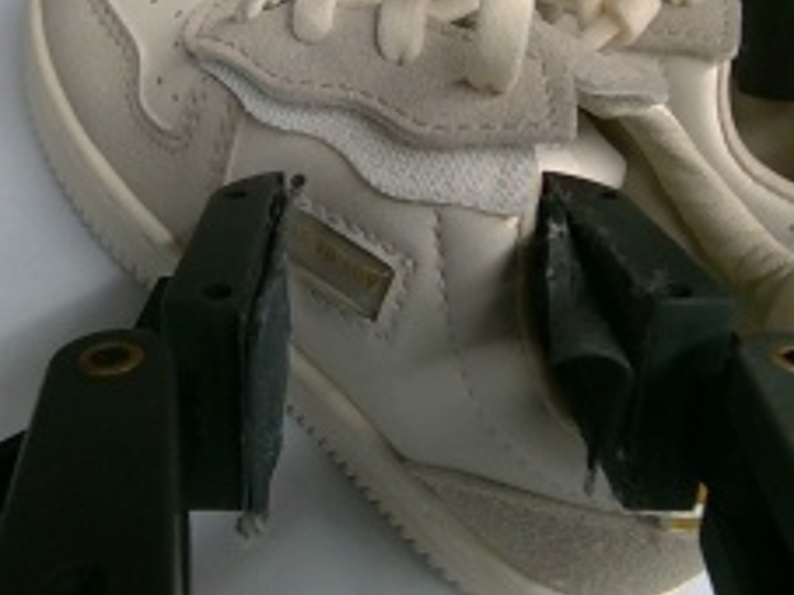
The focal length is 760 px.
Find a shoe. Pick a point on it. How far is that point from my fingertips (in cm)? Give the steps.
Where the fingertips would meet: pixel (414, 250), depth ≈ 11.4 cm
Shoe: pixel (250, 50), depth ≈ 10.2 cm
Ahead = object depth − fingertip depth = 10.2 − 11.4 = -1.2 cm
Right of the fingertips ≈ -2.3 cm
Down from the fingertips ≈ -2.7 cm
Straight-line distance = √(ahead² + right² + down²) = √((-1.2)² + (-2.3)² + (-2.7)²) = 3.7 cm
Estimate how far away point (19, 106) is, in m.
0.152
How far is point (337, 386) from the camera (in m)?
0.104
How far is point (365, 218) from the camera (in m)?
0.093
